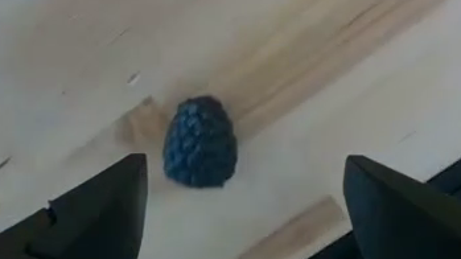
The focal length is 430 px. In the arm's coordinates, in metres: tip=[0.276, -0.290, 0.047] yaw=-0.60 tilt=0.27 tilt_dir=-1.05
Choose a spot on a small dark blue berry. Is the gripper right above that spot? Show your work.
Small dark blue berry: at (200, 142)
Where the gripper would land: (229, 138)
Gap right in the image ≈ -0.009 m
Gap up in the image ≈ 0.001 m
Image right, in the arm's axes = (cos(yaw), sin(yaw)) = (cos(-0.60), sin(-0.60)) = (0.825, -0.565)
Image up, in the arm's axes = (-sin(yaw), cos(yaw)) = (0.565, 0.825)
Move = gap right * image right + gap up * image up = -0.009 * (0.825, -0.565) + 0.001 * (0.565, 0.825) = (-0.007, 0.006) m
New position = tip + move = (0.276, -0.290) + (-0.007, 0.006) = (0.269, -0.284) m
Length of the move = sqrt((-0.007)^2 + 0.006^2) = 0.009 m
Lined up (within 0.02 m)? 0.009 < 0.02, so yes
